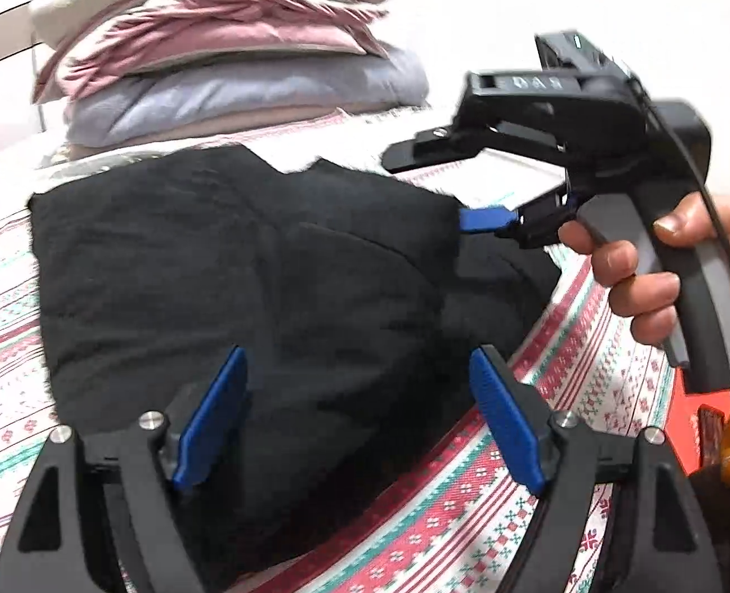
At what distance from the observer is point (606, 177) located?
12.1 centimetres

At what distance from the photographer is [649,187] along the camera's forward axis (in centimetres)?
11.4

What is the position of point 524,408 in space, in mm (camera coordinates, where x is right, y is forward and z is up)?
(43, 82, -31)

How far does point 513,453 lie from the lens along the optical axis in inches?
3.11

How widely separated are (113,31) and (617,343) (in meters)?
0.87

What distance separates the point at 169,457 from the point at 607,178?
190mm

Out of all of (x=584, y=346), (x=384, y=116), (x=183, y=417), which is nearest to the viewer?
(x=183, y=417)

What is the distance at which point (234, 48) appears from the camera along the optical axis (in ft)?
1.63

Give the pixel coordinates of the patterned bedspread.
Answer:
(474, 502)

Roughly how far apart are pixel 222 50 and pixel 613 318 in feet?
2.45

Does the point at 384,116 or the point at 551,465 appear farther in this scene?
the point at 384,116

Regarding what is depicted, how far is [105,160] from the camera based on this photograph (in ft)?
1.45

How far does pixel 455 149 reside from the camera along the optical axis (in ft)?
0.43

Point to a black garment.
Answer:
[259,273]

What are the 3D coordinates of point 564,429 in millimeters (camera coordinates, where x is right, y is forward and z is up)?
(49, 71, -34)

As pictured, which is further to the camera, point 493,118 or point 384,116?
point 384,116

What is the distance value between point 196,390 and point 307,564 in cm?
11.6

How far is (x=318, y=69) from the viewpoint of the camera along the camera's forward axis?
0.62 m

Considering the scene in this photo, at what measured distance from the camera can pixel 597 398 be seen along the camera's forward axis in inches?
8.28
